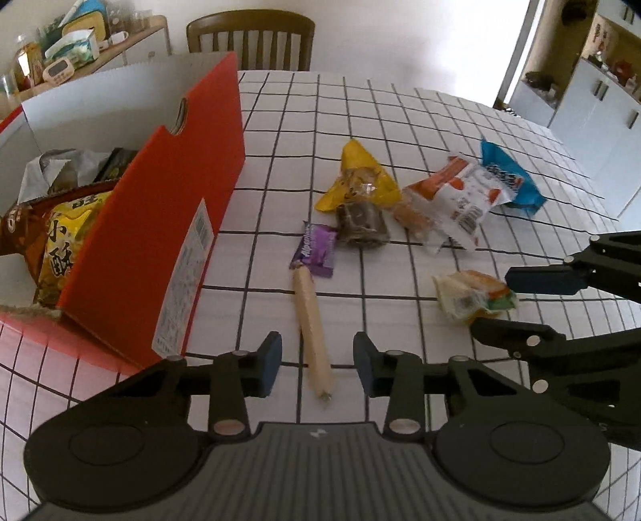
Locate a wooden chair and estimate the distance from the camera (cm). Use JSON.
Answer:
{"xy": [250, 23], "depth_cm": 68.4}

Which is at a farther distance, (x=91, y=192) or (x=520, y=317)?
(x=520, y=317)

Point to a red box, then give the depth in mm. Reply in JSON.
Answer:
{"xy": [160, 224], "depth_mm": 117}

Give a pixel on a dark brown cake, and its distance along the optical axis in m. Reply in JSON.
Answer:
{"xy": [360, 223], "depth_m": 0.187}

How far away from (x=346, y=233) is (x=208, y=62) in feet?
0.53

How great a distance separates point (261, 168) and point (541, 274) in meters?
0.23

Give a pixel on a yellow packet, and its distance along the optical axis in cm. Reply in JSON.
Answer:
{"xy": [360, 180], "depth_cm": 20.5}

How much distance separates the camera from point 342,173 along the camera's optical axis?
21.0cm

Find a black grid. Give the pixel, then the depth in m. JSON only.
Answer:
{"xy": [280, 132], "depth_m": 0.279}

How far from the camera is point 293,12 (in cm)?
69.0

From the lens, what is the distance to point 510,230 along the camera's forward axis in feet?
0.76

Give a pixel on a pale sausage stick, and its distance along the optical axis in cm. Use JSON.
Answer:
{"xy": [310, 332], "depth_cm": 16.3}

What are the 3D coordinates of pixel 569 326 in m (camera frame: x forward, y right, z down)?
(0.181, 0.210, 0.049)

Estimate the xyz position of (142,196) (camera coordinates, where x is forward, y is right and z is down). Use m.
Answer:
(0.100, -0.068, -0.027)

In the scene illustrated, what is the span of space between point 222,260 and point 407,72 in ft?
3.41

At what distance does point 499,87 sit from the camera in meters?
0.86

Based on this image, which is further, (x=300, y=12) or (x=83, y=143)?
(x=300, y=12)

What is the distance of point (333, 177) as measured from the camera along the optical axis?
0.24 metres

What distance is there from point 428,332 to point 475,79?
3.747 ft

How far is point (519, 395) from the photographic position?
62mm

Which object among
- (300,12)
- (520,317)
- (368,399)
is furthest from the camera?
(300,12)

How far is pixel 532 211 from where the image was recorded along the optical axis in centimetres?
24.9

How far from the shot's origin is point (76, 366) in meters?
0.14
